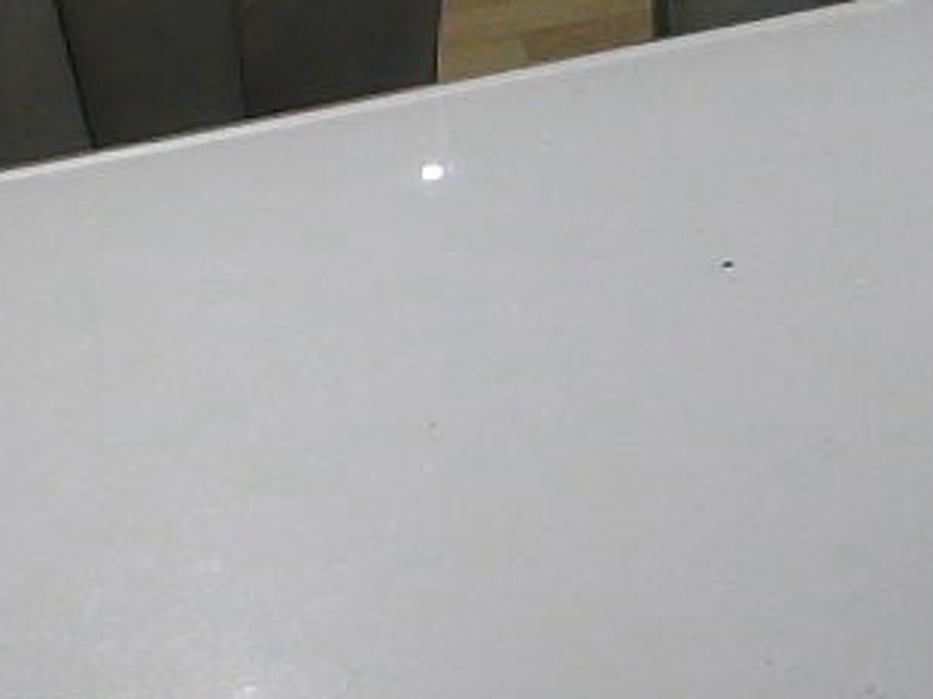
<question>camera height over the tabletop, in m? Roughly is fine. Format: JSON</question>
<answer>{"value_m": 0.49}</answer>
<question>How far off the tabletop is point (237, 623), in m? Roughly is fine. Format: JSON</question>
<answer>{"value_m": 0.00}</answer>
